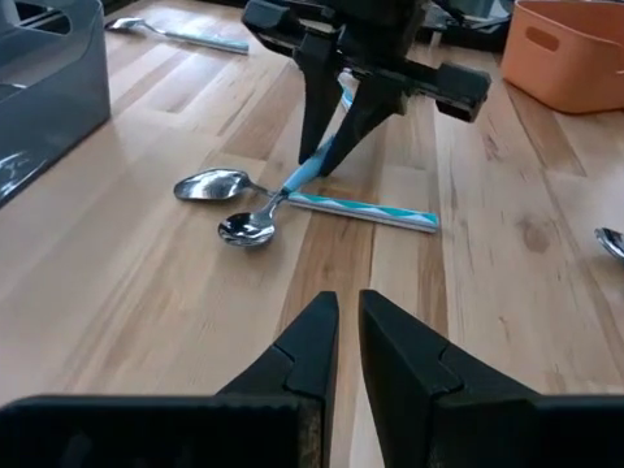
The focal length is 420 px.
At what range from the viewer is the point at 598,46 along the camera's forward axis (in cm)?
38.9

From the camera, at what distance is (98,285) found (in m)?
0.218

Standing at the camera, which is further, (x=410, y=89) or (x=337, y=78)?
(x=337, y=78)

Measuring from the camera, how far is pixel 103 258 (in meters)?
0.232

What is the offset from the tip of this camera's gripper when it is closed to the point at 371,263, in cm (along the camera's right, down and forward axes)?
(2.5, -0.2, 14.3)

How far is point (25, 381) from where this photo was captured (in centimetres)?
17.6

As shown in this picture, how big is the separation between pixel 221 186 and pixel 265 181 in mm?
37

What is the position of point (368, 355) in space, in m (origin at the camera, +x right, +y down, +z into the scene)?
(0.012, 0.026, 0.091)

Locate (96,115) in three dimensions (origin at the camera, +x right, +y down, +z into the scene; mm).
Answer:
(-164, -91, 320)

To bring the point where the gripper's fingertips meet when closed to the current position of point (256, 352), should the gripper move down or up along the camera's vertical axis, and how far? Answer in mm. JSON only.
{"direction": "down", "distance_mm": 36}

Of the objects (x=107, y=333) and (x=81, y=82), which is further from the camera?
(x=81, y=82)

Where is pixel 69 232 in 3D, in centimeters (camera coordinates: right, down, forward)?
(-14.0, -0.1, 24.3)

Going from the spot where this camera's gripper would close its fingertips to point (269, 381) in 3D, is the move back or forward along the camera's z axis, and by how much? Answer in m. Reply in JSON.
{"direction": "back", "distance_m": 0.049}

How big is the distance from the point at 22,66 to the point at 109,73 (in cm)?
7.2

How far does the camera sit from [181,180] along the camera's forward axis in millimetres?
293

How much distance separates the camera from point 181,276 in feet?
0.749

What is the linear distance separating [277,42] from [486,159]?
0.199m

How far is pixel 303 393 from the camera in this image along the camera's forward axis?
0.057 m

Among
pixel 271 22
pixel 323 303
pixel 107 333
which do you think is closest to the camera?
pixel 323 303

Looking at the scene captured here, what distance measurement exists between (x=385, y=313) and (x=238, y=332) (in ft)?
0.433

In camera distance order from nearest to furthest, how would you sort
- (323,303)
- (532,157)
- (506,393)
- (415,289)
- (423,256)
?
1. (506,393)
2. (323,303)
3. (415,289)
4. (423,256)
5. (532,157)

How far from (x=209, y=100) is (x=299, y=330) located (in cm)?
34.9

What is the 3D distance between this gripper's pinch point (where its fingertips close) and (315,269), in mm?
133

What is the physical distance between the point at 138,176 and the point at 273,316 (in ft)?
0.489

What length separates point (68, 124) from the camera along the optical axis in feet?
0.955

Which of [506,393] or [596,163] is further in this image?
[596,163]

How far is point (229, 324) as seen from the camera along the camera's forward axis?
0.209 m
